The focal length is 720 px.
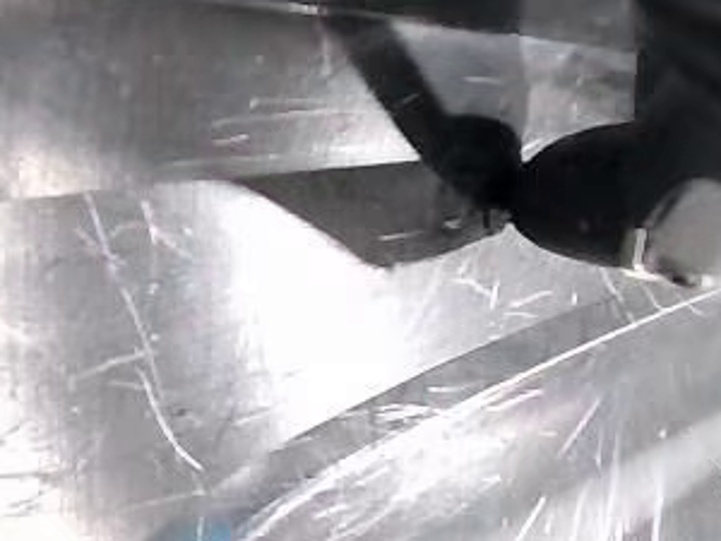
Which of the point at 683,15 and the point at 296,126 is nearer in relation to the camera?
the point at 683,15

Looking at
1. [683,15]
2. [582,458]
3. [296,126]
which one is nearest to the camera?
[683,15]

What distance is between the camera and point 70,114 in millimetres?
69

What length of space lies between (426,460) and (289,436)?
2.4cm

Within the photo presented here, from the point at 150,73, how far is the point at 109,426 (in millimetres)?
37

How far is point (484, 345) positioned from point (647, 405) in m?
0.050

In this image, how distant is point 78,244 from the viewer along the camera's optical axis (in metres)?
0.072

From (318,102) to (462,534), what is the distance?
0.066 meters

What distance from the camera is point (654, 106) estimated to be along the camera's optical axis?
0.245ft

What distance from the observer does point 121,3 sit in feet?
0.237

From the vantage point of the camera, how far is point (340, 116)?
0.091 metres

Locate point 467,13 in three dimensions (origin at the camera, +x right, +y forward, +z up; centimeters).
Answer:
(1.4, 9.8, 3.4)

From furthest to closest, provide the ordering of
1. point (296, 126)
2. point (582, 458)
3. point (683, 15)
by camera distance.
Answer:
point (582, 458) → point (296, 126) → point (683, 15)

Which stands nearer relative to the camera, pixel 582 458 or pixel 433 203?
pixel 433 203

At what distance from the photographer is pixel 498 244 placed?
0.117 metres

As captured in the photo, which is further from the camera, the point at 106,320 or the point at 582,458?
the point at 582,458

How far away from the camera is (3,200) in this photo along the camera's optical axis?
6.6cm

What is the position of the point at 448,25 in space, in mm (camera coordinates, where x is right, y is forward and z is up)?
(12, 100, 33)

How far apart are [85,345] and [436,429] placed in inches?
2.10

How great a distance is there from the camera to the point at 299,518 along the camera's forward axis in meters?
0.090

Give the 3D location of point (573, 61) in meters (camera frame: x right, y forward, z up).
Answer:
(0.033, 0.118, 0.033)

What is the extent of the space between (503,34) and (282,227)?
4.5cm

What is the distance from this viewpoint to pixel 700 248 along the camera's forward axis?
8.5 centimetres
